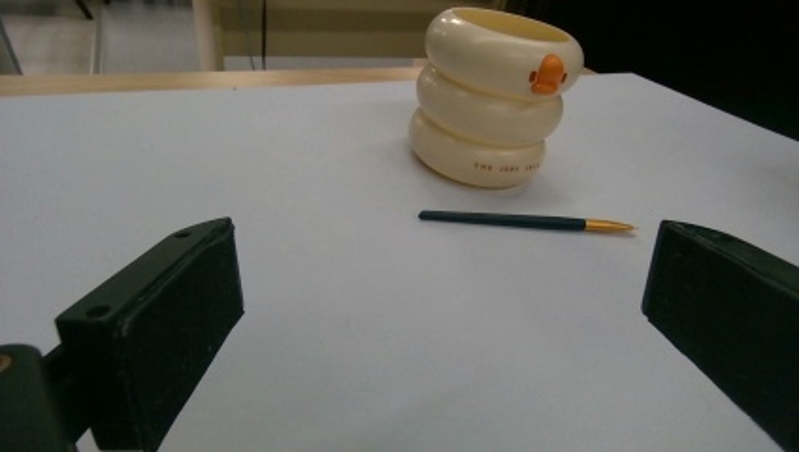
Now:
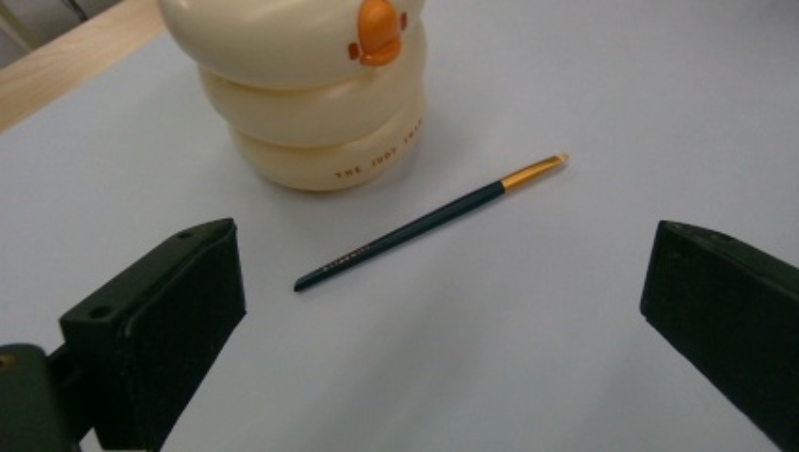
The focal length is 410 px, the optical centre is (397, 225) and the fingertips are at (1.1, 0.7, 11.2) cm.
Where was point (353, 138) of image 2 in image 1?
[495, 145]
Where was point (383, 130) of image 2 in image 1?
[516, 151]
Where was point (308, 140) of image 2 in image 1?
[470, 129]
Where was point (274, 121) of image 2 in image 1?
[456, 107]
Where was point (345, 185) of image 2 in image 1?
[474, 182]
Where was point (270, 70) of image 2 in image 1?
[475, 69]
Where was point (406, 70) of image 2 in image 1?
[546, 118]
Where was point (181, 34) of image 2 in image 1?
[429, 39]
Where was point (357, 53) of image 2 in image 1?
[533, 79]
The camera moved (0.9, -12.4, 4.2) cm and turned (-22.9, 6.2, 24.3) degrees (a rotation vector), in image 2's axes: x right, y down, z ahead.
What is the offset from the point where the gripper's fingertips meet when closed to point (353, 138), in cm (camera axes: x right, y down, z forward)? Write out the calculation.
In image 1: (495, 145)
Lens distortion: small
Without the rotation = (495, 145) rotated by (22.9, -6.2, -24.3) degrees = (377, -75)
Shift in y = -75 - 138 = -213 px
Pixels from centre = -75 - 225 = -300 px
Depth = (focal length × move down - pixels from centre × move ahead) / shift = (410 × (-12.4) - (-300) × 4.2) / (-213) = (-5084 - (-1260)) / (-213) = -3824 / (-213) = 18.0 cm
Right of the camera = (x - centre x) × depth / focal length = (353 - 397) × 18.0 / 410 = -1.9 cm
Down from the camera = (y - centre y) × depth / focal length = (138 - 225) × 18.0 / 410 = -3.8 cm
Offset = (right, down, depth) - fingertips = (-1.9, -3.8, 18.0) - (1.1, 0.7, 11.2) = (-3.0, -4.5, 6.8) cm
Between the fingers? no
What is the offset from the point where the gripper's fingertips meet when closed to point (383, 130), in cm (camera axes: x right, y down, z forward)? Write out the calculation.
In image 1: (516, 151)
Lens distortion: small
Without the rotation = (516, 151) rotated by (22.9, -6.2, -24.3) degrees = (402, -77)
Shift in y = -77 - 130 = -207 px
Pixels from centre = -77 - 225 = -302 px
Depth = (focal length × move down - pixels from centre × move ahead) / shift = (410 × (-12.4) - (-302) × 4.2) / (-207) = (-5084 - (-1268.4)) / (-207) = -3815.6 / (-207) = 18.4 cm
Right of the camera = (x - centre x) × depth / focal length = (383 - 397) × 18.4 / 410 = -0.6 cm
Down from the camera = (y - centre y) × depth / focal length = (130 - 225) × 18.4 / 410 = -4.3 cm
Offset = (right, down, depth) - fingertips = (-0.6, -4.3, 18.4) - (1.1, 0.7, 11.2) = (-1.7, -5.0, 7.2) cm
Between the fingers? no
